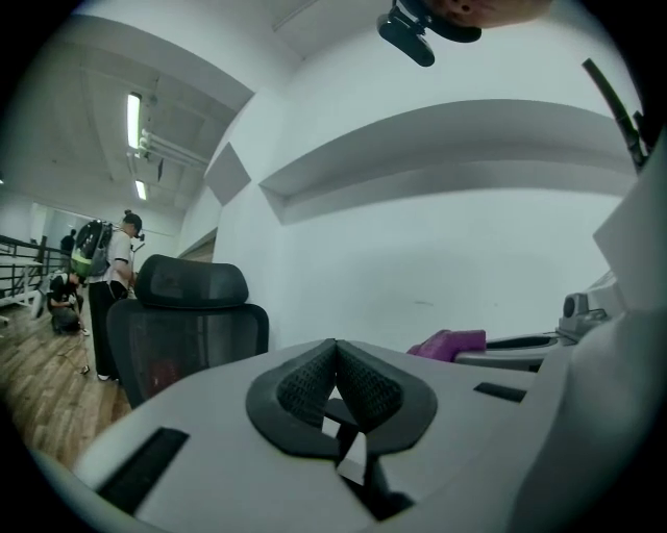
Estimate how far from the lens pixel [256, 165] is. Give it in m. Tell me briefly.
Estimated at 0.657 m.
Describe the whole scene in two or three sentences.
A wide, fisheye view shows a black gripper in front of a white surface, with a purple object off to the right. A black mesh office chair stands to the left, and beyond it people are standing and crouching on a wooden floor. The room has white walls and bright ceiling lights.
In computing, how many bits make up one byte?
Eight bits
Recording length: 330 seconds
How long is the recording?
330 seconds
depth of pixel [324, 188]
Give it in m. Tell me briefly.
The depth is 0.651 m.
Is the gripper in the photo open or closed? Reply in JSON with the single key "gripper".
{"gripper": "closed"}
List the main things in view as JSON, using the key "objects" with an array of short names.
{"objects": ["gripper", "office chair", "people", "backpack", "purple object", "ceiling lights", "wooden floor", "white walls"]}
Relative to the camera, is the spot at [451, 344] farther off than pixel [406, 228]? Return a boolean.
False
